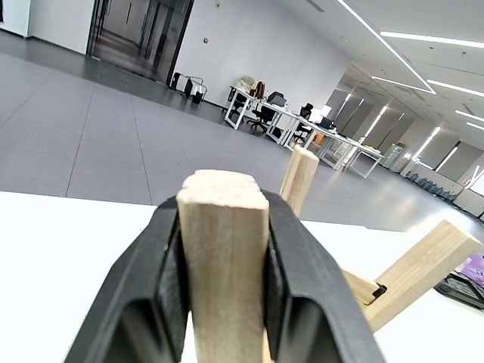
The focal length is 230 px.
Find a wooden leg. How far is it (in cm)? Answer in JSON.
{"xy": [222, 204], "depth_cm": 6.0}
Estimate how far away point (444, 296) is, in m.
0.626
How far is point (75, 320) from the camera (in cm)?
22.9
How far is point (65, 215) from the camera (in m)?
0.330
